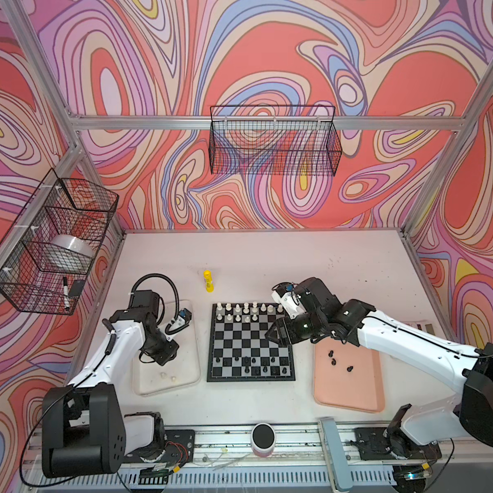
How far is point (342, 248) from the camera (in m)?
1.202
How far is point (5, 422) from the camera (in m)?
0.675
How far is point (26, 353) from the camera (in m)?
0.756
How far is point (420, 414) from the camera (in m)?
0.602
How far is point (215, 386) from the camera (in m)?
0.843
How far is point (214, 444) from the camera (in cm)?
76.3
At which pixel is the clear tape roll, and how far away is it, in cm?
(76, 247), 72.9 cm
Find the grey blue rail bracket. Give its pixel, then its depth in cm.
(334, 455), 69.1 cm
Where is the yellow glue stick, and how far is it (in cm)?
(209, 286), 102.7 cm
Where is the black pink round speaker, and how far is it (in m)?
(263, 436), 0.718 m
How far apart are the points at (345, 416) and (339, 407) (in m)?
0.030
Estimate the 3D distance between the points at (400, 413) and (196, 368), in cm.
53.6
